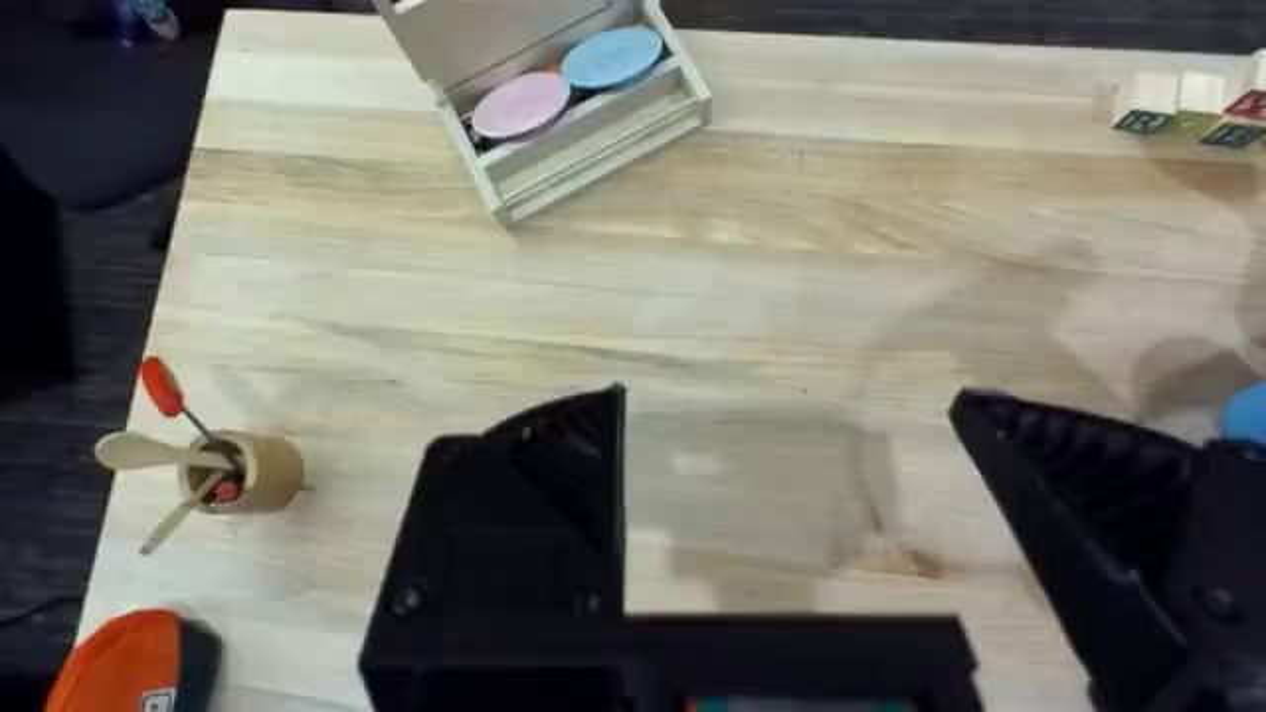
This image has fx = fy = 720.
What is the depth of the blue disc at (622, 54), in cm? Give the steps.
Real span ≈ 8.0 cm
Edges: (563, 75), (662, 41)
Apparent span = √((662 − 563)² + (75 − 41)²) = 105 px
Depth = focal length × real span ÷ apparent span = 720 × 8.0 ÷ 105 = 54.9 cm
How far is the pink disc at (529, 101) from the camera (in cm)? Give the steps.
Real span ≈ 7.9 cm
Edges: (474, 129), (566, 83)
Apparent span = √((566 − 474)² + (129 − 83)²) = 103 px
Depth = focal length × real span ÷ apparent span = 720 × 7.9 ÷ 103 = 55.2 cm
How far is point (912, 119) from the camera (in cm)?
55.8
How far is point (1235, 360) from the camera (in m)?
0.50
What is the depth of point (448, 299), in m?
0.57
